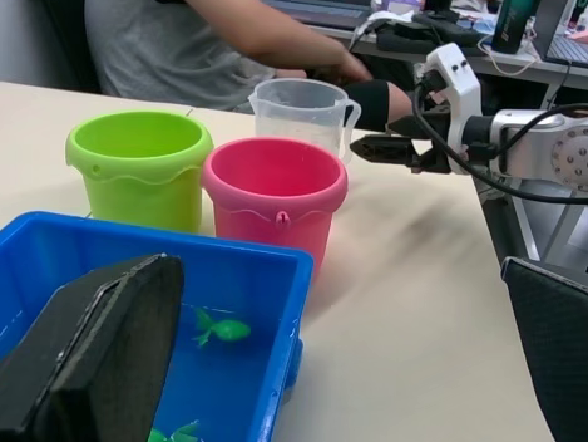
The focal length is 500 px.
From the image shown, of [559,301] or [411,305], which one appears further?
[411,305]

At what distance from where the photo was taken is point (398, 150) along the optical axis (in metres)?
0.507

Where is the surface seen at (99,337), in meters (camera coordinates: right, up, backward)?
(-0.025, -0.015, -0.065)

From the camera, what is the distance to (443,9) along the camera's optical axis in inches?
46.17

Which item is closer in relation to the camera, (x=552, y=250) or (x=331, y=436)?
(x=331, y=436)

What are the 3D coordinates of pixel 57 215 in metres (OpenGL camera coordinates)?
(-0.160, 0.003, -0.346)

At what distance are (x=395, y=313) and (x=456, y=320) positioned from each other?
49 mm

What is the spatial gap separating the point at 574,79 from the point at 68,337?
1.194 meters

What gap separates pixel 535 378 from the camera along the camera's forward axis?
0.283 ft

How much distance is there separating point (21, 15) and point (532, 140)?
34.36 inches

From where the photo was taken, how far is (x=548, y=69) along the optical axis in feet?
3.363

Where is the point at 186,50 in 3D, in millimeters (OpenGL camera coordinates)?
(-205, 322, -971)

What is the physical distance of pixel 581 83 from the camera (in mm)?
1028

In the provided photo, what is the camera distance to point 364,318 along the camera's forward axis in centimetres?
38.0

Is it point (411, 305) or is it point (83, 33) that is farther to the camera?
point (83, 33)

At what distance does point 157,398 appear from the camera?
85 mm

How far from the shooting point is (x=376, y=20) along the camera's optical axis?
42.86 inches

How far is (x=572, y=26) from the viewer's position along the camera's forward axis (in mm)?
1355

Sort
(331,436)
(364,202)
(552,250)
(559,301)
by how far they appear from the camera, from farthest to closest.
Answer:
(552,250) > (364,202) > (331,436) > (559,301)

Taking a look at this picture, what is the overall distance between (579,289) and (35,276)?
338mm

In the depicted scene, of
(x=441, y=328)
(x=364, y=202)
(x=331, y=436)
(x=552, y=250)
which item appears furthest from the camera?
(x=552, y=250)

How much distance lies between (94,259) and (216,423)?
14.6cm

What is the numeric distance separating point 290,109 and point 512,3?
794mm
